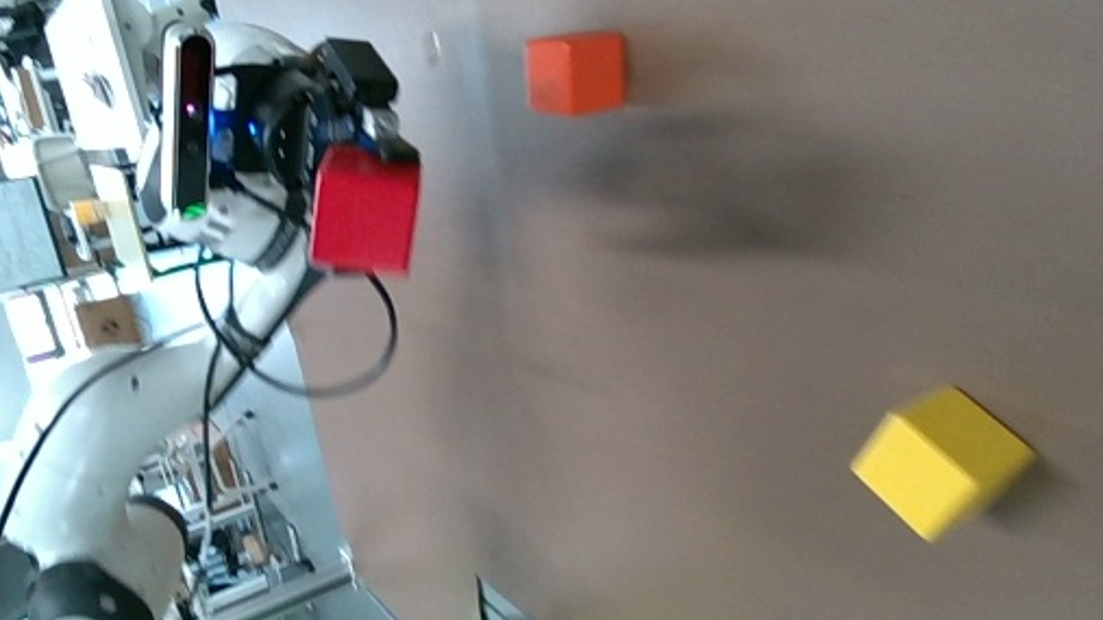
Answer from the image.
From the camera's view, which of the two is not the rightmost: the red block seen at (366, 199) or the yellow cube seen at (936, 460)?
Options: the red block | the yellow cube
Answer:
the red block
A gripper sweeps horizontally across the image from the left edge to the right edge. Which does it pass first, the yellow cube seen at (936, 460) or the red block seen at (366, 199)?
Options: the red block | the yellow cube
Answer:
the red block
